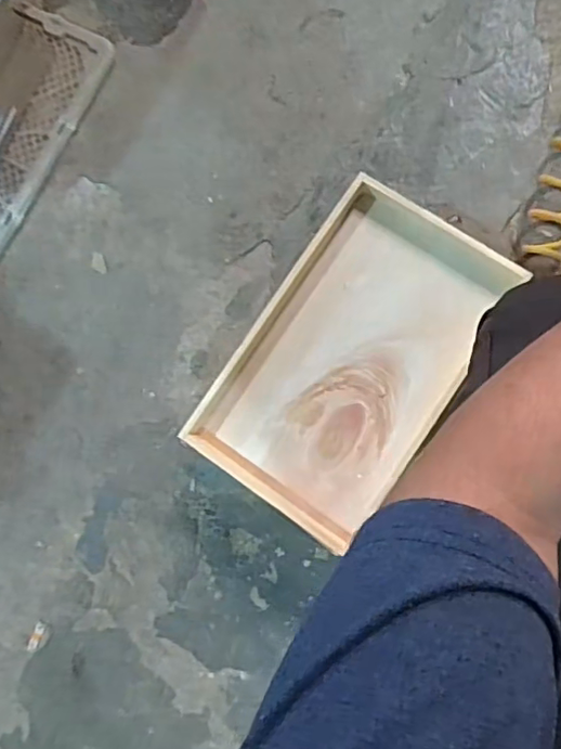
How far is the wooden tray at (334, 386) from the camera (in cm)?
73.8
